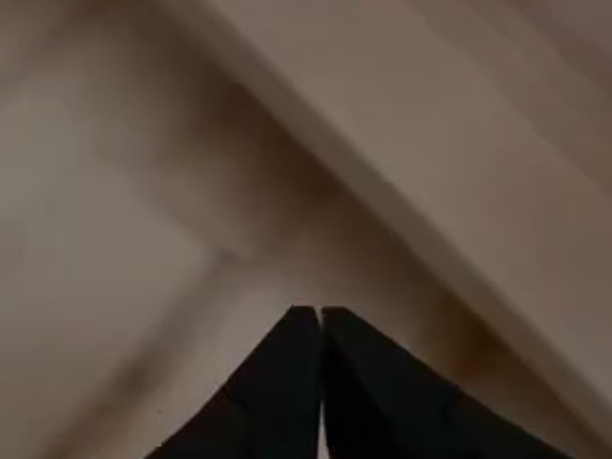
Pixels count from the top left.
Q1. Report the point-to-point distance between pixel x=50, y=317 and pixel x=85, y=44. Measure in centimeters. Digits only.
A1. 6.3

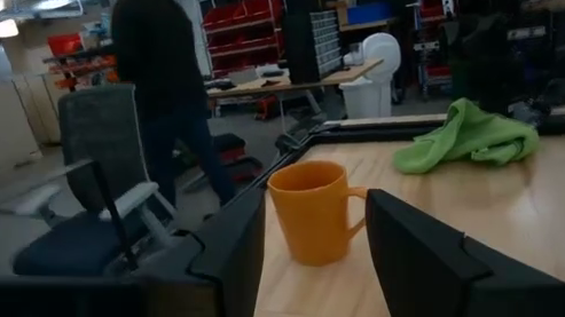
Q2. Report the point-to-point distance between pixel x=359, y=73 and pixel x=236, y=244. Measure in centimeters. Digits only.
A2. 230.1

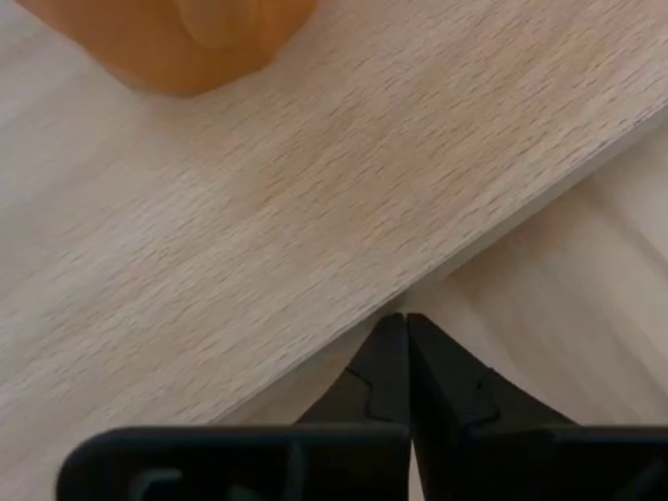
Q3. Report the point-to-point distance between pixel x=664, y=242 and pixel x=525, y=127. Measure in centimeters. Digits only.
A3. 5.3

